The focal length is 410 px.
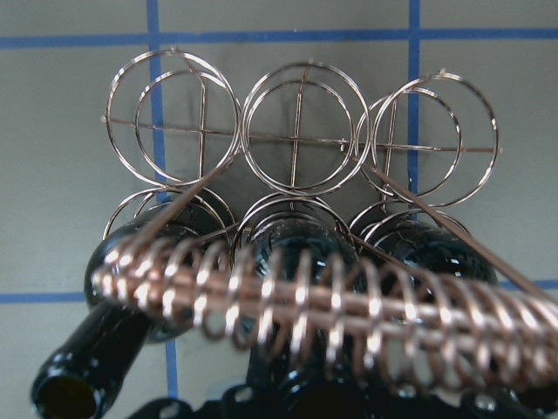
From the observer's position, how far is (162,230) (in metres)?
0.232

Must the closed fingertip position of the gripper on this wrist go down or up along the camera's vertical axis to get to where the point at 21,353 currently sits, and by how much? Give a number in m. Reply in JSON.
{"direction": "down", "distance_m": 0.084}

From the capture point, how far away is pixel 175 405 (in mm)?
106

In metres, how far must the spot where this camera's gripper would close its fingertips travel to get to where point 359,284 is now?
0.053

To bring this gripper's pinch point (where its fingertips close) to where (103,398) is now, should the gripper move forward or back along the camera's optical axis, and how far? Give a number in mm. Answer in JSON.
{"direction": "back", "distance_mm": 21}

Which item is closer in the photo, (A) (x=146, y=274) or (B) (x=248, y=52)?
(A) (x=146, y=274)

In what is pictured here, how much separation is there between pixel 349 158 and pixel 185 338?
0.768 ft

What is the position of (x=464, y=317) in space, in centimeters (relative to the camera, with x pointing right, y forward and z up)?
(6.7, 14.7, -3.9)

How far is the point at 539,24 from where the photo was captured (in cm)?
36.5

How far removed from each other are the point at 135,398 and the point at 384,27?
16.82 inches

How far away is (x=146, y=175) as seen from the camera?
0.377m

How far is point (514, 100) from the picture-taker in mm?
374

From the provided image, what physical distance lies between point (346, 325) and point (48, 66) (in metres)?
0.363

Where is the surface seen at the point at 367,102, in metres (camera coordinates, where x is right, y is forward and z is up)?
(0.079, 0.370, 0.098)

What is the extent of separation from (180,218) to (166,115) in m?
0.140

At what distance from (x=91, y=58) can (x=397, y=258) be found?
1.030 ft

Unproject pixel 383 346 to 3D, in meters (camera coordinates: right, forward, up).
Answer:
(0.034, 0.133, -0.045)

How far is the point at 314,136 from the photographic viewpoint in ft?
1.229

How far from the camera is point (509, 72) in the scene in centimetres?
37.0

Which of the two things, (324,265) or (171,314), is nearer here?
(171,314)

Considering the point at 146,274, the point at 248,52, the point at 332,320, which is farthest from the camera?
the point at 248,52

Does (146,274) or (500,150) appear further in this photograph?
(500,150)

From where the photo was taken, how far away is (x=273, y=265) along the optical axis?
0.192 metres

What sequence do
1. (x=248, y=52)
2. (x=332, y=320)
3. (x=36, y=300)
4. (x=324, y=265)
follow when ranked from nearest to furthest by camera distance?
1. (x=332, y=320)
2. (x=324, y=265)
3. (x=248, y=52)
4. (x=36, y=300)

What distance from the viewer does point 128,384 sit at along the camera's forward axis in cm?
40.4

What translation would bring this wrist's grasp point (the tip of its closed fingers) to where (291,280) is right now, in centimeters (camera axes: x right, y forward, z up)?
(-0.7, 2.8, 2.5)

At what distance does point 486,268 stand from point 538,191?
0.215 meters
